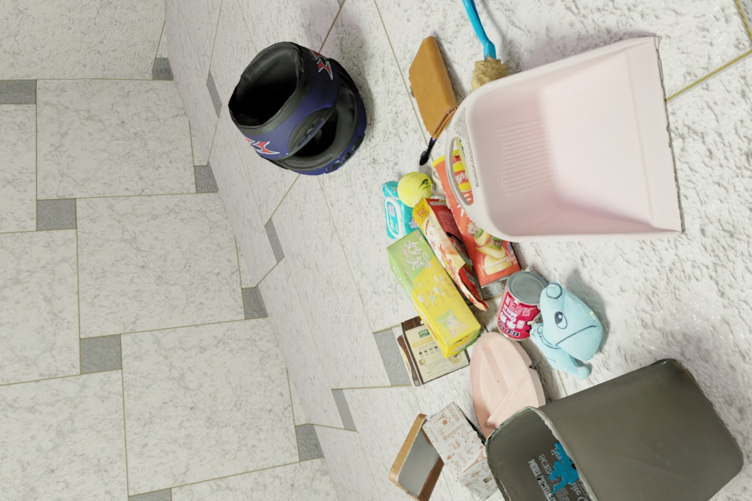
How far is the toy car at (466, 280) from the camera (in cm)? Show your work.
Edges: (461, 255), (478, 299)
Actual size across the line of sight ~ 8.4 cm
Size in the image = sqrt((478 - 461)**2 + (299 - 255)**2) = 47 px
Focal length ~ 650 px
Distance = focal length * actual size / size in the image = 650 * 8.4 / 47 = 116.2 cm
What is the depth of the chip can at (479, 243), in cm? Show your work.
Edges: (456, 150), (508, 276)
Actual size across the line of sight ~ 21.5 cm
Size in the image = sqrt((508 - 456)**2 + (276 - 150)**2) = 136 px
Distance = focal length * actual size / size in the image = 650 * 21.5 / 136 = 102.8 cm
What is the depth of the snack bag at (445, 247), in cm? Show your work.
Edges: (421, 199), (487, 307)
Actual size across the line of sight ~ 21.0 cm
Size in the image = sqrt((487 - 421)**2 + (307 - 199)**2) = 127 px
Distance = focal length * actual size / size in the image = 650 * 21.0 / 127 = 107.5 cm
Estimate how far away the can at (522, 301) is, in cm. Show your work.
Edges: (530, 271), (511, 338)
Actual size across the line of sight ~ 10.6 cm
Size in the image = sqrt((530 - 511)**2 + (338 - 271)**2) = 70 px
Distance = focal length * actual size / size in the image = 650 * 10.6 / 70 = 98.4 cm
